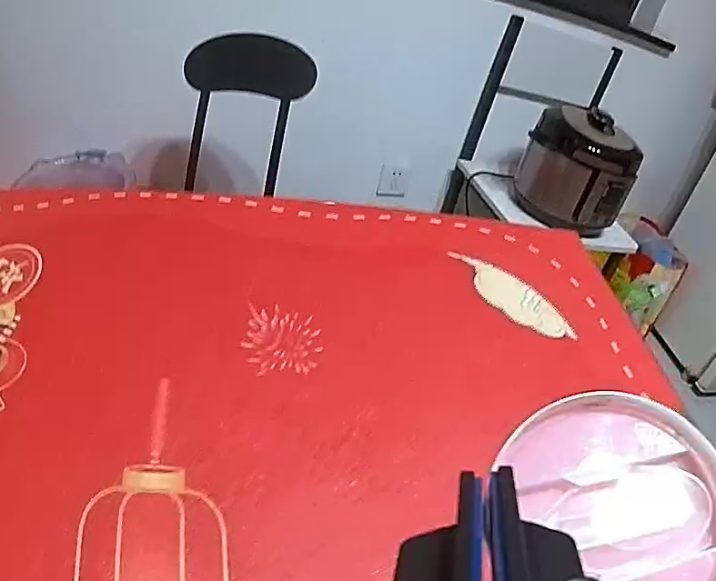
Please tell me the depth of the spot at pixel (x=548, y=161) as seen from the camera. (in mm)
The distance between the lens and the spot at pixel (x=548, y=161) is 1209 millimeters.

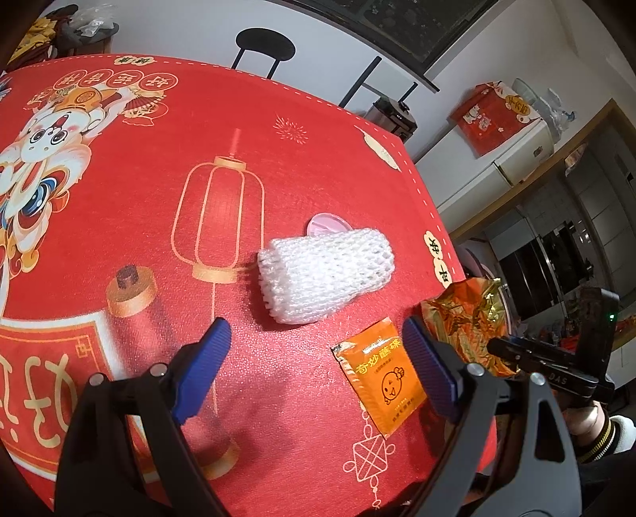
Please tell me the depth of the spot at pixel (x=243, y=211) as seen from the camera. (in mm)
The distance between the lens and the spot at pixel (x=243, y=211) is 240 millimeters.

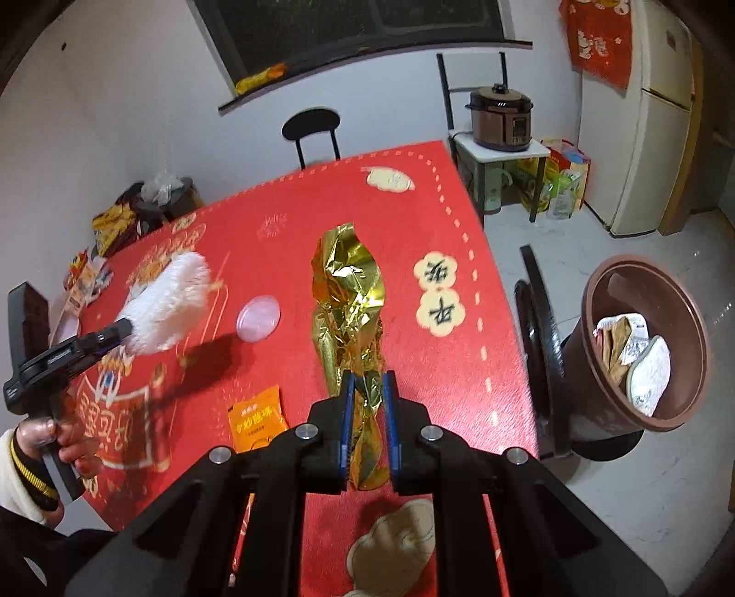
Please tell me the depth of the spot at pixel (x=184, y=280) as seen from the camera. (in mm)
The distance between the lens and the spot at pixel (x=184, y=280) is 215 millimeters.

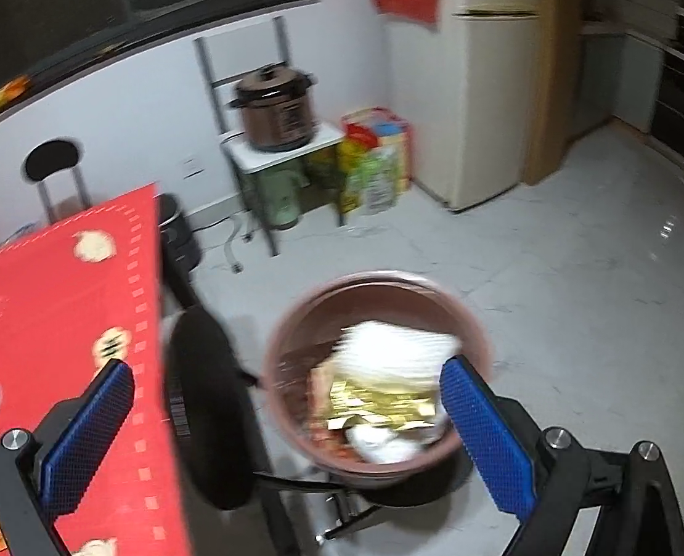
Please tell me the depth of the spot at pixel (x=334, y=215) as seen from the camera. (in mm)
The distance between the lens and the spot at pixel (x=334, y=215) is 1687 millimeters.

